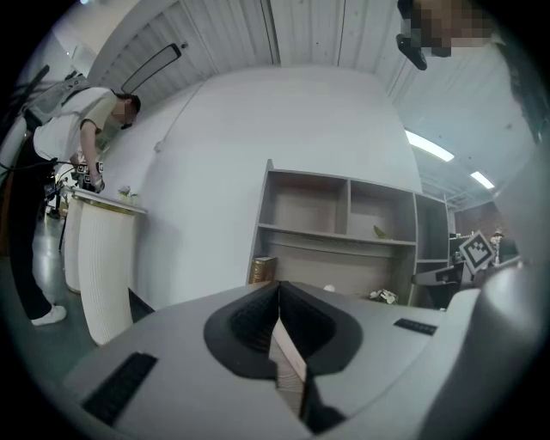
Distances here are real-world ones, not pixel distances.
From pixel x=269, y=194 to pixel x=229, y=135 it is 54 cm.
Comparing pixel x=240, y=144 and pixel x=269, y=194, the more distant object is pixel x=240, y=144.
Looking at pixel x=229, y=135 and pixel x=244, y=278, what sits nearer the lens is pixel x=244, y=278.
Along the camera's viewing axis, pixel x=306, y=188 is 57 cm out.
